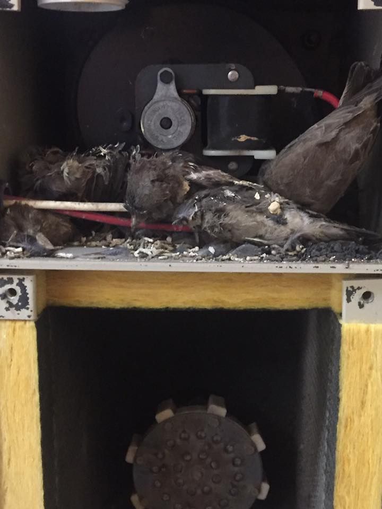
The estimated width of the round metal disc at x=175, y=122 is 4cm.
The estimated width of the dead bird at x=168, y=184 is 5cm.
